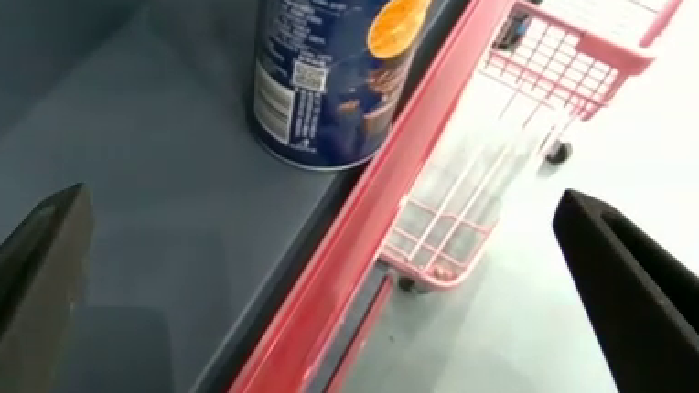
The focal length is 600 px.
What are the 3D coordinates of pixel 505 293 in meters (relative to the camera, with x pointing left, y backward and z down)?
(-0.336, -1.346, 0.215)

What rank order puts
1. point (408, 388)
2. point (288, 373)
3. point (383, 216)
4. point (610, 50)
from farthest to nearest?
point (408, 388) > point (610, 50) > point (383, 216) > point (288, 373)

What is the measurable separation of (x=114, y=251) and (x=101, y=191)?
3.0 cm

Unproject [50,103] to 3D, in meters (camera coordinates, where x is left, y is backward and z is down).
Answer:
(0.136, -0.261, -0.042)

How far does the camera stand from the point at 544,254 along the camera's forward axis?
4.649 feet

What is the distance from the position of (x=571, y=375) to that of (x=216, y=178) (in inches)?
47.65

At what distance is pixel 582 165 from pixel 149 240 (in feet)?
4.93

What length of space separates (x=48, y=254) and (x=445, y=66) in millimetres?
259

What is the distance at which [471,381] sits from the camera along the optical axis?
122.8 centimetres

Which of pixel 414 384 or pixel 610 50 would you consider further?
pixel 414 384

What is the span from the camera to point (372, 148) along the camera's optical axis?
0.883 feet

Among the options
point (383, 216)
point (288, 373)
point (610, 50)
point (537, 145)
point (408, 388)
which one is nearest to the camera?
point (288, 373)

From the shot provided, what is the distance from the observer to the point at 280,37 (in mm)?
219

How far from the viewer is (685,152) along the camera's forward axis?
1644 millimetres

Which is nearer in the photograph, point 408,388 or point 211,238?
point 211,238

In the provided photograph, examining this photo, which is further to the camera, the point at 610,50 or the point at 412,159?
the point at 610,50

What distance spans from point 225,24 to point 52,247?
22.6 centimetres

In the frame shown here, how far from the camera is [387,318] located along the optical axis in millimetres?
1250

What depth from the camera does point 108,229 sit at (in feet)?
0.76

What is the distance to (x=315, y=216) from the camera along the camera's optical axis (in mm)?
253

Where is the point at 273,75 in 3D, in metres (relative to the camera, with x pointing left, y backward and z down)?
(0.030, -0.234, -0.047)

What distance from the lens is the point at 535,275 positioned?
138.6 centimetres

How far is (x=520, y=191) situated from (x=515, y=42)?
0.75 metres
